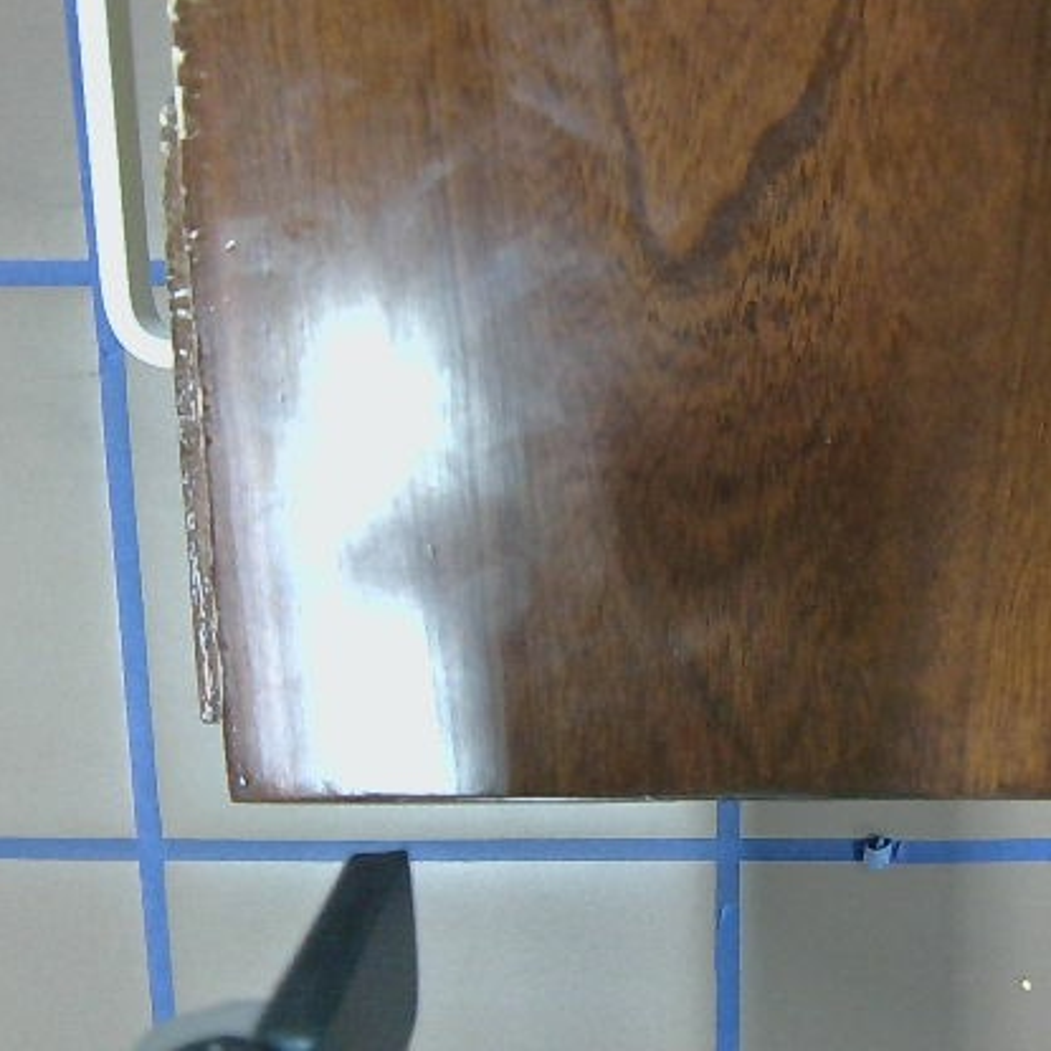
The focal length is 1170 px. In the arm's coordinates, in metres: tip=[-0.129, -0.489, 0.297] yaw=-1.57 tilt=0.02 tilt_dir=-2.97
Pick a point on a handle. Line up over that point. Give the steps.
Handle: pixel (135, 317)
Going straight down, the gripper lands at: (732, 659)
Error right in the image ≈ -0.145 m
Error up in the image ≈ 0.076 m
Image right, in the arm's axes = (cos(yaw), sin(yaw)) = (cos(-1.57), sin(-1.57)) = (0.001, -1.000)
Image up, in the arm's axes = (-sin(yaw), cos(yaw)) = (1.000, 0.001)
Move = error right * image right + error up * image up = -0.145 * (0.001, -1.000) + 0.076 * (1.000, 0.001) = (0.076, 0.145) m
Goal = tip + move = (-0.129, -0.489) + (0.076, 0.145) = (-0.053, -0.344) m
Length of the move = sqrt(0.076^2 + 0.145^2) = 0.164 m
Lined up before moving (within 0.02 m)? 0.164 >= 0.02, so no
